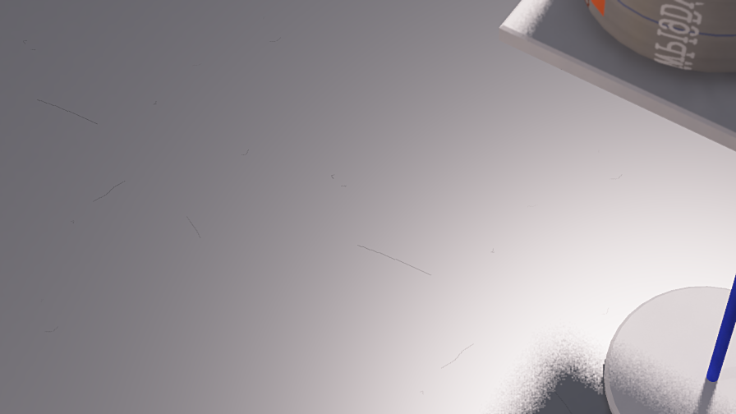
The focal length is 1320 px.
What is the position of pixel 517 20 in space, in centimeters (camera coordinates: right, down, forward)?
(4.7, -5.8, 41.2)

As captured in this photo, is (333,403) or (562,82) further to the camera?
(562,82)

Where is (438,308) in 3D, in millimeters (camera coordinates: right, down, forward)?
(37, 54, 700)

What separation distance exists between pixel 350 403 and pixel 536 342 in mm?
102

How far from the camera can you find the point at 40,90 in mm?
807

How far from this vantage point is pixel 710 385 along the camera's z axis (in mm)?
654

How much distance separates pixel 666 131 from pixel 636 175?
3.6cm

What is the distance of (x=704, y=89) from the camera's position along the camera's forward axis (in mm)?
392

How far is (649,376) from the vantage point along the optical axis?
660mm

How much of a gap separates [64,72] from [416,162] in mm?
229

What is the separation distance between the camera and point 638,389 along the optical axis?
657 mm

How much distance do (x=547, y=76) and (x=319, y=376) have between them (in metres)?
0.231

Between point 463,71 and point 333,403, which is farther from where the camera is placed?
point 463,71

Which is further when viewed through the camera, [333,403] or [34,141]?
[34,141]

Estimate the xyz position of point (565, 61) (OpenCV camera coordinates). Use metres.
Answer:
(0.060, -0.045, 0.405)

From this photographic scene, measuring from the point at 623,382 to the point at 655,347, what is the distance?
0.087 ft

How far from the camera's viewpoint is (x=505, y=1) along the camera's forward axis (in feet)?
2.672

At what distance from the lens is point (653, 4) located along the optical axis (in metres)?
0.373

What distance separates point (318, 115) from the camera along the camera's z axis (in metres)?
0.778

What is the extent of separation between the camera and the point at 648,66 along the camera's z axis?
1.306 feet

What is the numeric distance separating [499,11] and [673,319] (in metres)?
0.235
